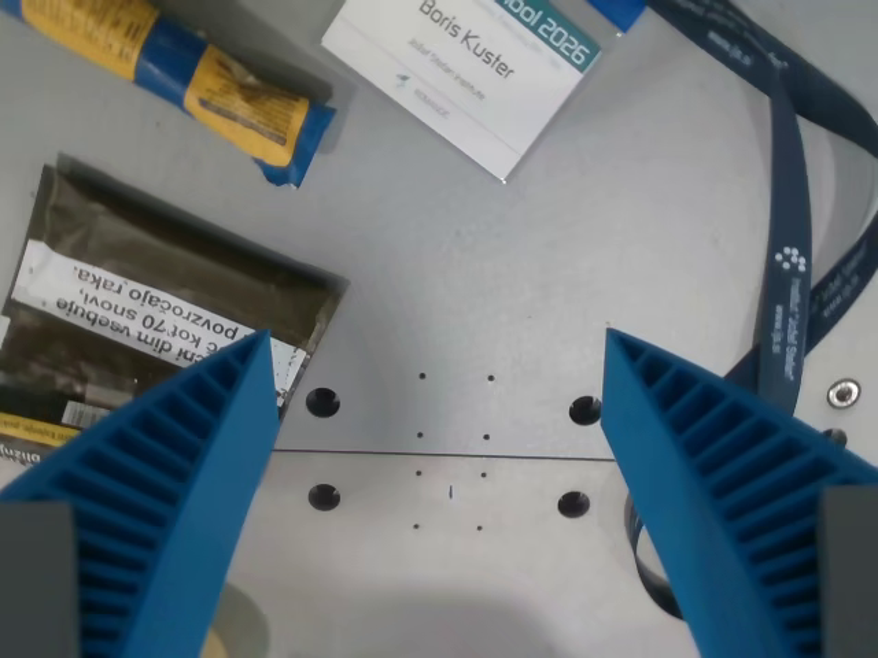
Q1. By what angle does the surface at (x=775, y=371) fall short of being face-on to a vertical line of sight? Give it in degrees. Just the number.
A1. 7

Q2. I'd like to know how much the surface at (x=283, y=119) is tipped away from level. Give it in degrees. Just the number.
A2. 31

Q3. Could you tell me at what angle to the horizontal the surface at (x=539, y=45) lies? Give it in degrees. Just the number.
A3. 1

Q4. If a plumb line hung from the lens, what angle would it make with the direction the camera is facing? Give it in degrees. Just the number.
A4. 24

